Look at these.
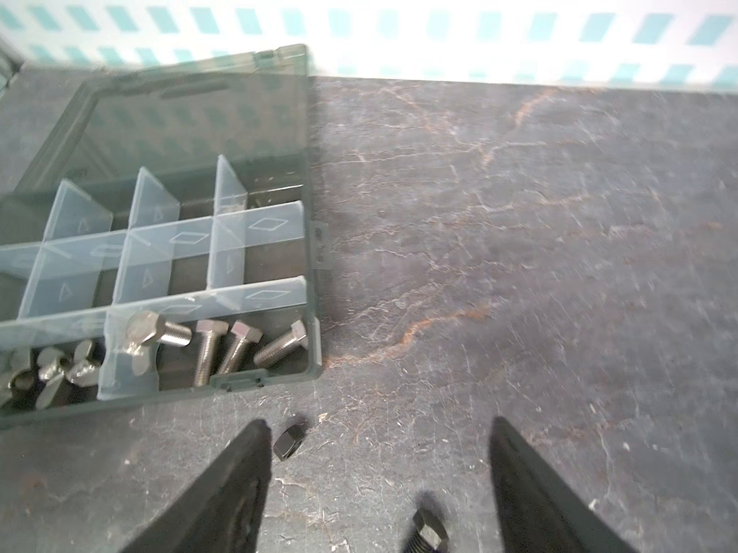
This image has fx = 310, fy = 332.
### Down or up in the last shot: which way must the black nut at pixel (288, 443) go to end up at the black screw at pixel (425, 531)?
Down

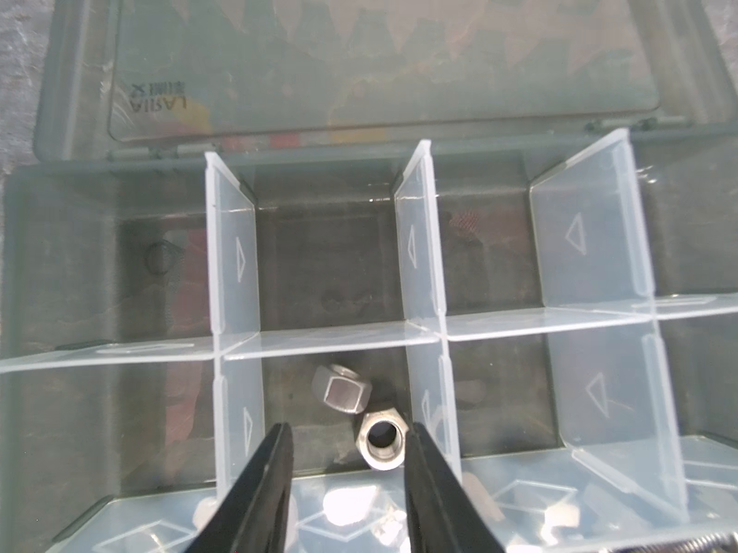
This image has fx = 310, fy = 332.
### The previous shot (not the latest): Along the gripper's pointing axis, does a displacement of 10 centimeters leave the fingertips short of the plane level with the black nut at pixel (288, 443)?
No

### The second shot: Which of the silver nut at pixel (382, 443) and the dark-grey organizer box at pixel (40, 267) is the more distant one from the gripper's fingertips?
The dark-grey organizer box

